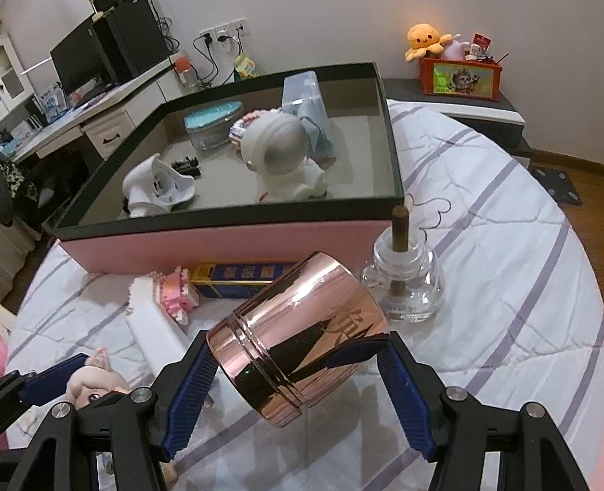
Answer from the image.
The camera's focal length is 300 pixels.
Query: Is the orange plush at (427, 40) nearer to the point the photo was taken from than the rose-gold metal can at (302, 331)? Format: JSON
Result: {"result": false}
Query: In terms of distance from the camera, does the surface at (384, 375) exceed the surface at (414, 79)? Format: JSON
Result: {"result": false}
Query: Give the 3D distance separating the orange plush at (427, 40) and the rose-gold metal can at (302, 331). (in centimetres) Format: JSON
Result: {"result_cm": 120.4}
Query: Which is nearer in depth, the surface at (410, 235) or the surface at (426, 393)? Format: JSON
Result: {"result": "surface at (426, 393)"}
Query: Estimate the true distance between the surface at (384, 375) and the surface at (69, 209). (in centimetres) Format: JSON
Result: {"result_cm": 28.7}
